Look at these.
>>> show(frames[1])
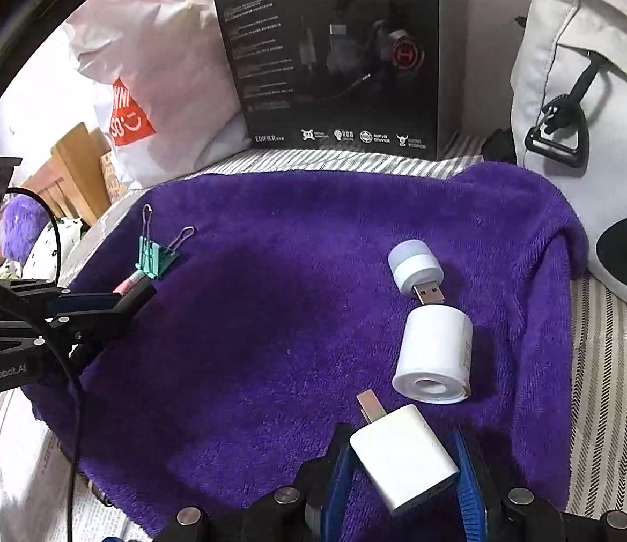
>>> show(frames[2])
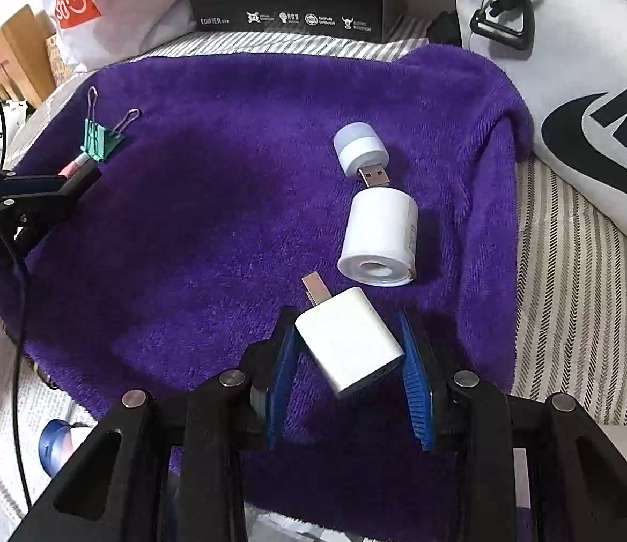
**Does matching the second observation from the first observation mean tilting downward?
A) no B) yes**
B

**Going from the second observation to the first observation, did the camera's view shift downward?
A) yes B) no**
B

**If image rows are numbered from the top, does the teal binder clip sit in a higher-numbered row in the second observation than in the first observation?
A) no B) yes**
A

